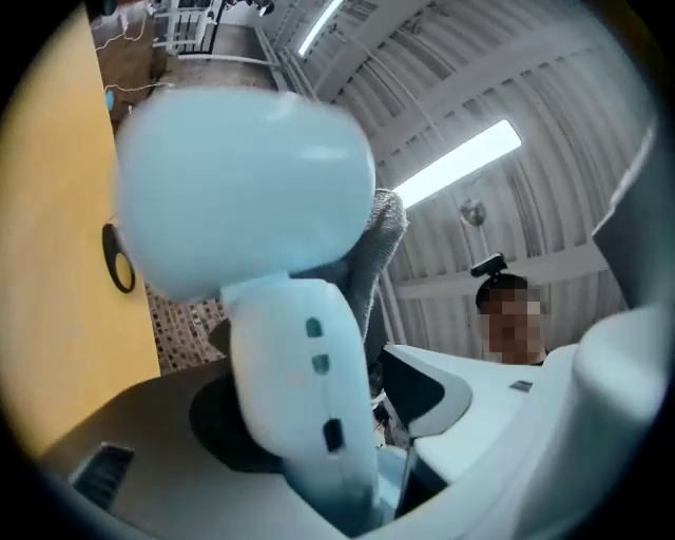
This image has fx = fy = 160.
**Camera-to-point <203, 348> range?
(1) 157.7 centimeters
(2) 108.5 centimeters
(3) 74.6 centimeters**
2

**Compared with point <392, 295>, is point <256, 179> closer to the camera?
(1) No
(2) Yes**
2

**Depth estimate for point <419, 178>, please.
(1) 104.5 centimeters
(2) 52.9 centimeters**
1

